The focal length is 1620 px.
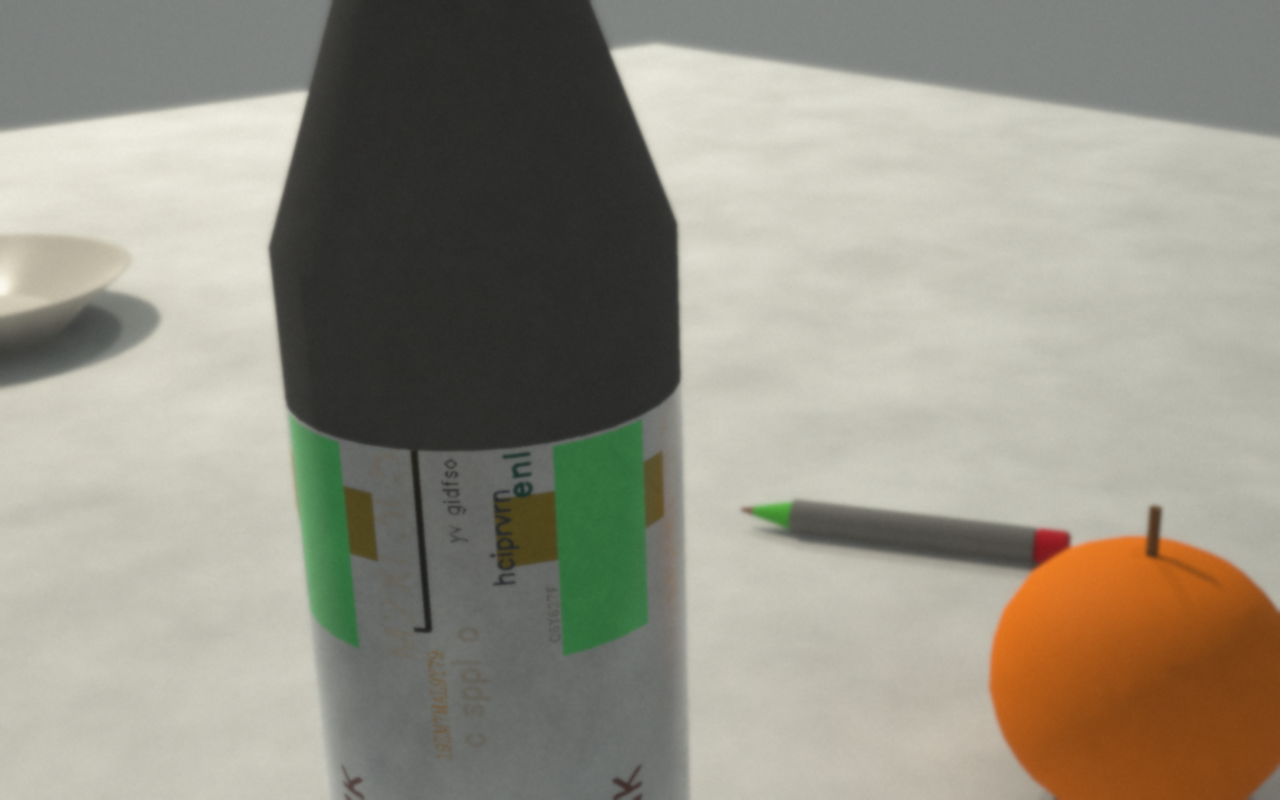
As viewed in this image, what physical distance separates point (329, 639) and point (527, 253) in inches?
2.75

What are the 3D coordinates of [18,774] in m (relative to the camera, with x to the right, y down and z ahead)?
(-0.137, 0.082, 0.358)

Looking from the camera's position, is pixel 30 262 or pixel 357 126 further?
pixel 30 262

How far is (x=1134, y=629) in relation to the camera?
11.95 inches

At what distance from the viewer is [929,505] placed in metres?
0.48

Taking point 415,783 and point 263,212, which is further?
point 263,212

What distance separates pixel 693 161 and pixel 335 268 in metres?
0.74

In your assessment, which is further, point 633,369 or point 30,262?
point 30,262

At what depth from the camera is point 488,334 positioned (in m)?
0.21

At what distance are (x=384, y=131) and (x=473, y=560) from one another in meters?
0.06

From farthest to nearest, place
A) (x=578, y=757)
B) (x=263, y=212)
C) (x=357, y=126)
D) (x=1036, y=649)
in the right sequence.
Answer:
1. (x=263, y=212)
2. (x=1036, y=649)
3. (x=578, y=757)
4. (x=357, y=126)

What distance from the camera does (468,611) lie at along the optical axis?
22.8 centimetres

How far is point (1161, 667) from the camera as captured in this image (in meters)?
0.30

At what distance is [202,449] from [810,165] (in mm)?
483

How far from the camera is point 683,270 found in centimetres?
72.8

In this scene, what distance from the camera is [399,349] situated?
0.22m

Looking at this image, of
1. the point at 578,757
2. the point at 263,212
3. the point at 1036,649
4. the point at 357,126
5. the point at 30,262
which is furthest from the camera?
the point at 263,212

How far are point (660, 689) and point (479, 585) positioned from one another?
38 millimetres

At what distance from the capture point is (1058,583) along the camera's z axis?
319 millimetres

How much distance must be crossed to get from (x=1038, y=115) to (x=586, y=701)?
2.911 ft

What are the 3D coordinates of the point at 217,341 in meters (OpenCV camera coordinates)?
(-0.169, -0.023, 0.649)

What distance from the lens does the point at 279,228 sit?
22.8cm

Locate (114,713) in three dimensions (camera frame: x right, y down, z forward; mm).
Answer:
(-123, 73, 381)
